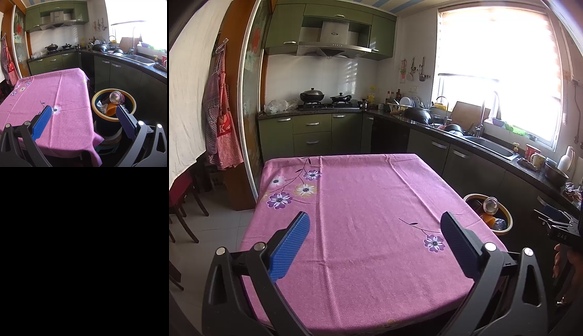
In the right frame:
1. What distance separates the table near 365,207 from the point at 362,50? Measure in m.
2.009 m.
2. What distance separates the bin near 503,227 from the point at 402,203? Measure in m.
0.398 m.
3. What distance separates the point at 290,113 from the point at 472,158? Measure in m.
1.731 m.
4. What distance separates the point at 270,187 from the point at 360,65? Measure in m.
2.357 m.
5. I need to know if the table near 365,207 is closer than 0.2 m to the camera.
No.
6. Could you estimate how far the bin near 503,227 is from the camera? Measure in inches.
15.7 in.
